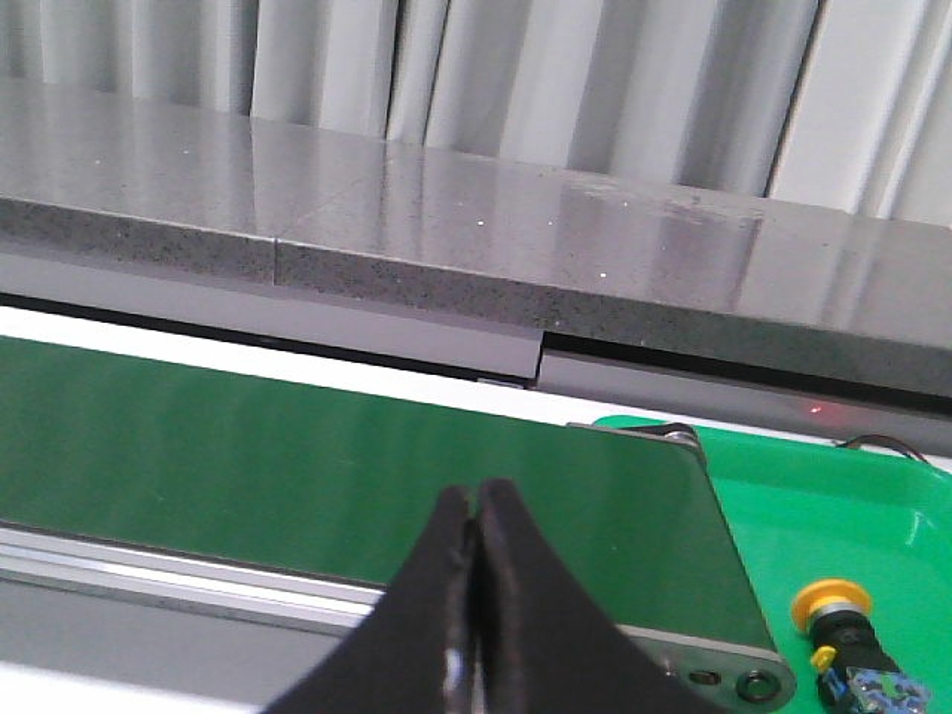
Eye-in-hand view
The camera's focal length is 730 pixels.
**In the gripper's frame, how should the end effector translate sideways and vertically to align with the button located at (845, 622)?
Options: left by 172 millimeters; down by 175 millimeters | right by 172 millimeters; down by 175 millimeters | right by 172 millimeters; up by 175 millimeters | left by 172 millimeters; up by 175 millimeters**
right by 172 millimeters; down by 175 millimeters

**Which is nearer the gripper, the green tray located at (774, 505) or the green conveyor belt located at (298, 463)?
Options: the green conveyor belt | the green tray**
the green conveyor belt

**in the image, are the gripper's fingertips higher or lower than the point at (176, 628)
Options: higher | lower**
higher

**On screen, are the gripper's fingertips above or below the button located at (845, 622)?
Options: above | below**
above

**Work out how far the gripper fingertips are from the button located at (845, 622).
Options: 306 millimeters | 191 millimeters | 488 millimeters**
306 millimeters

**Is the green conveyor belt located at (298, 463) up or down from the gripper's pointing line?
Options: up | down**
down

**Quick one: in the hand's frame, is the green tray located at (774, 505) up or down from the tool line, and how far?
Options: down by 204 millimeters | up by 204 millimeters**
down by 204 millimeters

